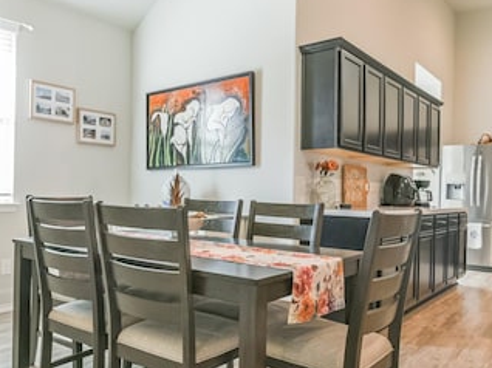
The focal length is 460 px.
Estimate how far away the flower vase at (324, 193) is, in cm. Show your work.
Edges: (326, 175), (326, 207)
True span ~ 26.9 cm
Apparent span = 207 - 175 = 32 px
Depth = focal length * true span / apparent span = 460 * 26.9 / 32 = 386.7 cm
